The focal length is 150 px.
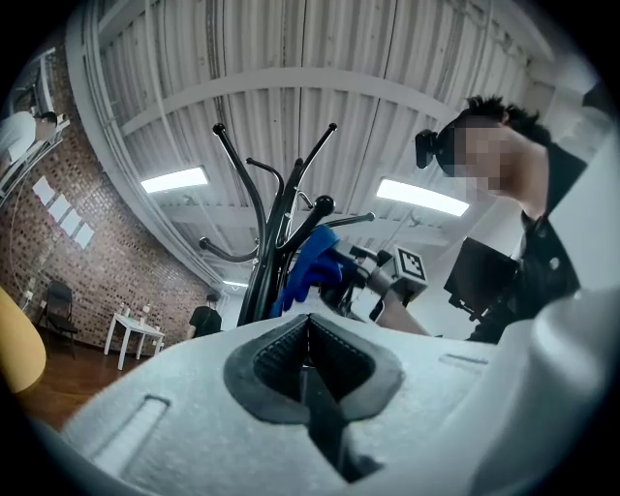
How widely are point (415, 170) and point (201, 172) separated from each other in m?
2.44

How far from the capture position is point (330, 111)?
116.6 cm

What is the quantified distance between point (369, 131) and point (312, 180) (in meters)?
0.91

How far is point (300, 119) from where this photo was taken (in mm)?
1251

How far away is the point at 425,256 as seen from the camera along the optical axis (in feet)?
8.86

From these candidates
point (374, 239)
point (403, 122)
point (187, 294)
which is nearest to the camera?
point (403, 122)

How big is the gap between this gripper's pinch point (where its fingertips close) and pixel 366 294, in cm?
11.3

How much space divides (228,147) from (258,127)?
1.68 meters

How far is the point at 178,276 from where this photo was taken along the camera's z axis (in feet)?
9.52

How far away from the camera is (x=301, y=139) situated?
4.686 feet

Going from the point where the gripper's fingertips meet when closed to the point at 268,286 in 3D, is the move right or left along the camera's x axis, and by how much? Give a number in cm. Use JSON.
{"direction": "left", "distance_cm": 6.2}

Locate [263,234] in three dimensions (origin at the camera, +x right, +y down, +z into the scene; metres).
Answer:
(-0.071, -0.014, 0.215)

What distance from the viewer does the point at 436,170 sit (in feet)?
4.74

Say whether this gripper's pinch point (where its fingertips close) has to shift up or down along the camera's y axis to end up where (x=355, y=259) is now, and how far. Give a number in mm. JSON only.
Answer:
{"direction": "up", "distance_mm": 29}

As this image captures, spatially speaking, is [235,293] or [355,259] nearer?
[355,259]

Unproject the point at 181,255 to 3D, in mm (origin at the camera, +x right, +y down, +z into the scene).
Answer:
(-3218, 287, 2952)

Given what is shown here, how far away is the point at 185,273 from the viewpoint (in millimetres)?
3154

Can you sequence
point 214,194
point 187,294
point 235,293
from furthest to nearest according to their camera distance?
point 235,293 → point 187,294 → point 214,194

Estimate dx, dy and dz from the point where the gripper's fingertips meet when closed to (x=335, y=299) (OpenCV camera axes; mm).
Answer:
(35, 40, 122)

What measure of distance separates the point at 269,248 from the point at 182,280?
4427mm

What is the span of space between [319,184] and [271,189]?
2.248 feet

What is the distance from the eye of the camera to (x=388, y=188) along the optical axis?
116.3cm

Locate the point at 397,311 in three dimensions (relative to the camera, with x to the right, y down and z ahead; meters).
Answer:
(0.132, 0.102, 0.188)

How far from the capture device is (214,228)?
220.8 cm

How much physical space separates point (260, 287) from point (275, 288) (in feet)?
0.07

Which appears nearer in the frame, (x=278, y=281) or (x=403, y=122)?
(x=278, y=281)

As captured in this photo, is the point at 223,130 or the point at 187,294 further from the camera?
the point at 187,294
